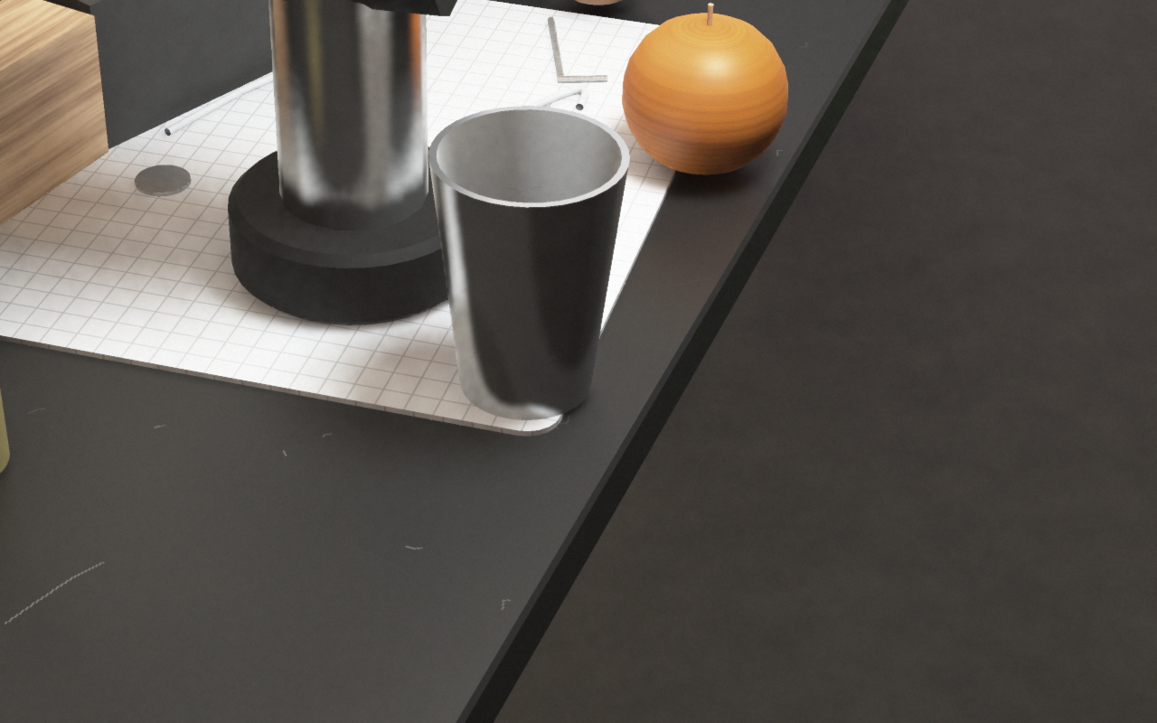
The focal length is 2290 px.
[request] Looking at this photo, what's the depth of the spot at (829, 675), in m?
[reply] 1.989 m
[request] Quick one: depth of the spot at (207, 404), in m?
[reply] 0.917 m
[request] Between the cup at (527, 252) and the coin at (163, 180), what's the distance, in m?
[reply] 0.263 m
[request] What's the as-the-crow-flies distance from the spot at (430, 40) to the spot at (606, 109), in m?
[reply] 0.113 m
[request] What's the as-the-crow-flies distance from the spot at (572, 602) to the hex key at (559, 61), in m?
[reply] 0.979 m
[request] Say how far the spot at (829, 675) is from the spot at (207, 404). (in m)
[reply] 1.161 m
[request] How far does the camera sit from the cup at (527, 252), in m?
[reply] 0.854 m
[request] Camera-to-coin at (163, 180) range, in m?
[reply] 1.049 m
